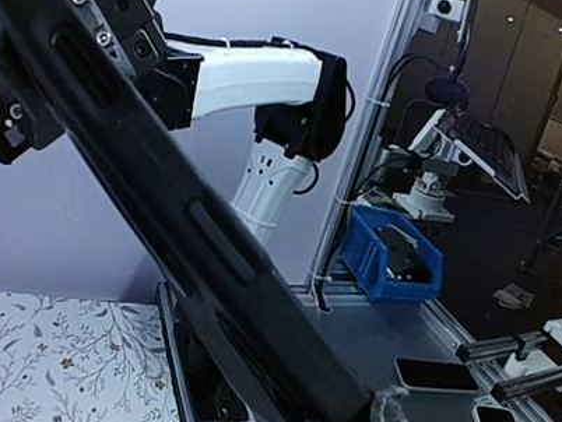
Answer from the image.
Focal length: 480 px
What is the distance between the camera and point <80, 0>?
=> 173 millimeters.
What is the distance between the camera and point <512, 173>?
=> 693 millimeters.
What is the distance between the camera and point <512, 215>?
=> 3975 millimeters.
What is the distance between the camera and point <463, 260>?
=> 3234 millimeters.
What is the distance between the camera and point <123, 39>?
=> 206 millimeters.
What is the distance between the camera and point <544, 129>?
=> 4206 millimeters.
